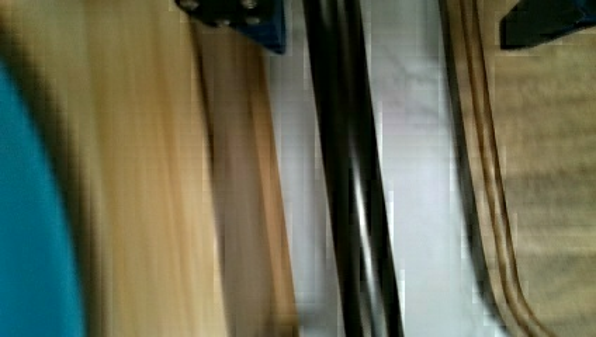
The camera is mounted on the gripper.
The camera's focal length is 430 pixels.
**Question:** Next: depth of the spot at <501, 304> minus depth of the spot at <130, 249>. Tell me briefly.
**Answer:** Something like 0.096 meters.

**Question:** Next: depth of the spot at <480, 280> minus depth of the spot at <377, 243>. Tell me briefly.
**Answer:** Something like 0.079 meters.

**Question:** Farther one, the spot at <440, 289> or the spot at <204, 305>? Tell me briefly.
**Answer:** The spot at <440, 289>, it's more distant.

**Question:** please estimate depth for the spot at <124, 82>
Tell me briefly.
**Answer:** Close to 0.124 meters.

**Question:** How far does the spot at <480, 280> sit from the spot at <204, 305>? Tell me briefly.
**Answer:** Approximately 0.171 meters.

